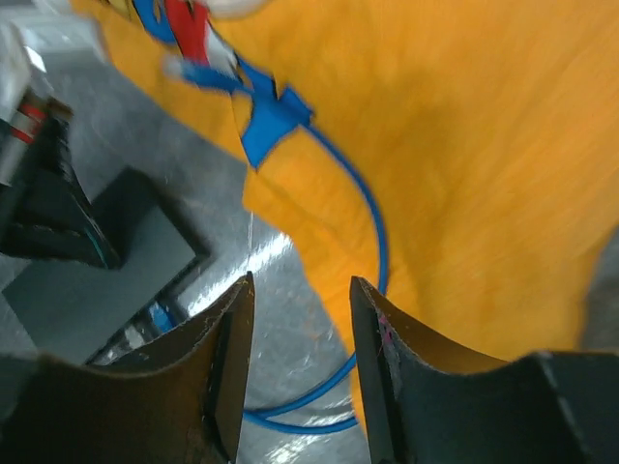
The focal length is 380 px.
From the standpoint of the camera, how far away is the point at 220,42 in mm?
220

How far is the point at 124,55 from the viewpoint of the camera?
0.336 m

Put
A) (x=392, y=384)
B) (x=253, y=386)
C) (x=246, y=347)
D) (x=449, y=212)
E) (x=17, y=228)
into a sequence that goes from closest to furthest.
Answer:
(x=392, y=384) < (x=246, y=347) < (x=449, y=212) < (x=17, y=228) < (x=253, y=386)

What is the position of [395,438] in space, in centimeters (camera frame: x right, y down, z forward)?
(1.7, 4.1, 7.5)

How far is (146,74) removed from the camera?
0.334 metres

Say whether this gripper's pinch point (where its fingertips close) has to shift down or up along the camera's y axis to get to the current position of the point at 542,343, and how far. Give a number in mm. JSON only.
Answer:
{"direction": "down", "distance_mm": 40}

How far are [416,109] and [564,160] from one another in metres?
0.066

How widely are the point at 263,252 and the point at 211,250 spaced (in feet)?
0.150

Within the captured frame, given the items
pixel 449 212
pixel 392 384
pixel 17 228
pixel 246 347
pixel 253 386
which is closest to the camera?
pixel 392 384

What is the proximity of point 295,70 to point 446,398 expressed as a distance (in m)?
0.193

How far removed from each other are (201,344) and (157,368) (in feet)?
0.060

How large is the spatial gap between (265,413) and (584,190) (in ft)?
0.837

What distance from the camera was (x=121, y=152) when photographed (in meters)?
0.345

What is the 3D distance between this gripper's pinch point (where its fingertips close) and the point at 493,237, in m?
0.096

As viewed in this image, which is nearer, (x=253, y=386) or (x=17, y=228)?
(x=17, y=228)

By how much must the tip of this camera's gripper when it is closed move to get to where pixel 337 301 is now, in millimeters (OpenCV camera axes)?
(24, 30, 135)

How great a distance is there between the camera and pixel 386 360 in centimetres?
8.1

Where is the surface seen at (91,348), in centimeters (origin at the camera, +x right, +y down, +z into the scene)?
(-17.4, 9.3, 30.2)

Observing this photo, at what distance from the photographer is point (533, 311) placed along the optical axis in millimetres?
196

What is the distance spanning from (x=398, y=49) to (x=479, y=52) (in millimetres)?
33

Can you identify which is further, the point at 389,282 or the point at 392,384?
the point at 389,282

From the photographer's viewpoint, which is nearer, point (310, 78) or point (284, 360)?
point (310, 78)

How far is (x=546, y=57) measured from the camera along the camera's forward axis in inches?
5.73

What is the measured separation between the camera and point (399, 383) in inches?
2.75

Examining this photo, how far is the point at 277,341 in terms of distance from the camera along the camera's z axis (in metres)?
0.298

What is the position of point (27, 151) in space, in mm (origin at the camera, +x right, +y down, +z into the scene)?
(-165, -48, 221)

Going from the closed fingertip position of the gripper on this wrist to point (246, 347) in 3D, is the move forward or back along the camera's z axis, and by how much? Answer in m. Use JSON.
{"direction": "back", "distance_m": 0.028}
